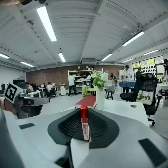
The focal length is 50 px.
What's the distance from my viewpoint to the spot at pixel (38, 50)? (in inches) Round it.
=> 81 in
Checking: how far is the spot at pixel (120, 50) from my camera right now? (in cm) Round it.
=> 287 cm
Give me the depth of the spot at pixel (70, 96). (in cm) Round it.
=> 380 cm
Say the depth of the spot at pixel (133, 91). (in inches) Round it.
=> 42 in
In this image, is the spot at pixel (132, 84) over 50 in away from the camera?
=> yes
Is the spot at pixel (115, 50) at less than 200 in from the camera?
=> yes
